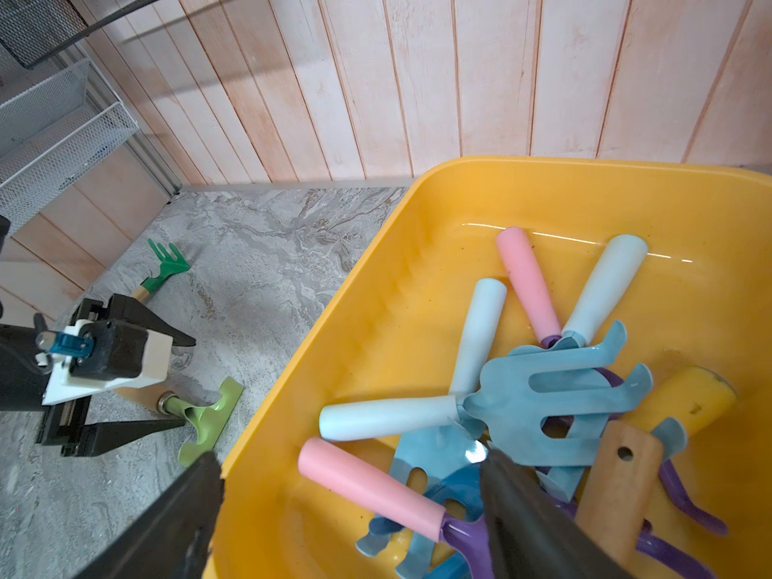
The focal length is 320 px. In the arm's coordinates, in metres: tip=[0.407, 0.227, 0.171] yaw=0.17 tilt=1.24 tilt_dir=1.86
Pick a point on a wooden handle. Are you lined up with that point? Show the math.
Wooden handle: at (624, 471)
Where the gripper would land if lowered straight down: (430, 539)
Error right in the picture ~ 0.101 m
Error up in the picture ~ 0.019 m
Picture right, in the arm's axes = (cos(yaw), sin(yaw)) = (cos(0.17), sin(0.17)) = (0.986, 0.169)
Picture up, in the arm's axes = (-sin(yaw), cos(yaw)) = (-0.169, 0.986)
Move = error right * picture right + error up * picture up = 0.101 * (0.986, 0.169) + 0.019 * (-0.169, 0.986) = (0.096, 0.036) m
Target = tip + move = (0.407, 0.227) + (0.096, 0.036) = (0.503, 0.263) m
Length of the move = sqrt(0.096**2 + 0.036**2) = 0.103 m
Lined up (within 0.02 m)? 0.103 >= 0.02, so no
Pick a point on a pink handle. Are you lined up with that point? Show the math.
Pink handle: at (328, 465)
Where the gripper would land if lowered straight down: (430, 539)
Error right in the picture ~ -0.061 m
Error up in the picture ~ 0.040 m
Picture right, in the arm's axes = (cos(yaw), sin(yaw)) = (cos(0.17), sin(0.17)) = (0.986, 0.169)
Picture up, in the arm's axes = (-sin(yaw), cos(yaw)) = (-0.169, 0.986)
Move = error right * picture right + error up * picture up = -0.061 * (0.986, 0.169) + 0.040 * (-0.169, 0.986) = (-0.067, 0.029) m
Target = tip + move = (0.407, 0.227) + (-0.067, 0.029) = (0.340, 0.256) m
Length of the move = sqrt((-0.067)**2 + 0.029**2) = 0.073 m
Lined up (within 0.02 m)? 0.073 >= 0.02, so no
